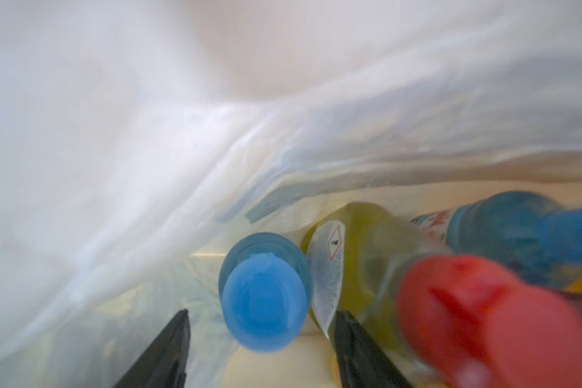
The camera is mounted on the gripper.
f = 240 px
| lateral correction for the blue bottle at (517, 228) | right |
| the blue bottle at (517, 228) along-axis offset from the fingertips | 1.3 inches |
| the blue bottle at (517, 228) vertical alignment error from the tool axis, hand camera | up: 0.8 inches |
